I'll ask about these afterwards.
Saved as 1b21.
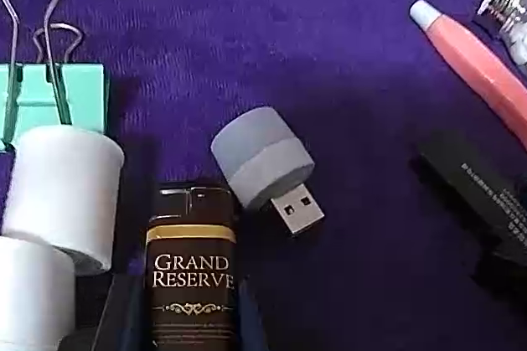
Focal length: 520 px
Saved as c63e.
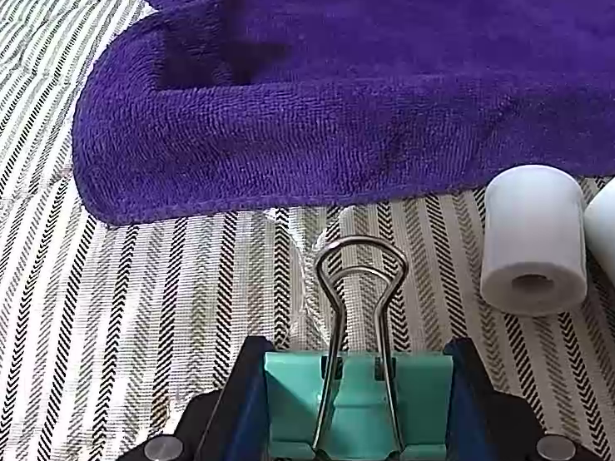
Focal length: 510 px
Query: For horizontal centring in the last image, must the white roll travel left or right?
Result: Left.
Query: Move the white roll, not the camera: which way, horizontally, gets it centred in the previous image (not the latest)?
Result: Right.
